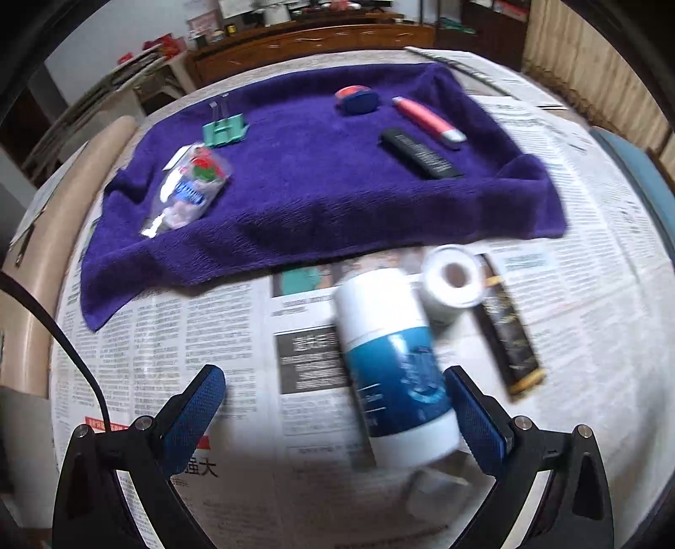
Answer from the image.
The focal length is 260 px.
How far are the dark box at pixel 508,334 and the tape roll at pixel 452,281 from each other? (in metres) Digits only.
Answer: 0.046
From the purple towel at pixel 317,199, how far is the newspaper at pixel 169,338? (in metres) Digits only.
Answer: 0.121
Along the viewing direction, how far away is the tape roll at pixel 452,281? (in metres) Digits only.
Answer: 0.102
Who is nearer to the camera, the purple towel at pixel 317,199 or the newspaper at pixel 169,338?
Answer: purple towel
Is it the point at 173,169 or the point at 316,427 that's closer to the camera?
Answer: point at 316,427
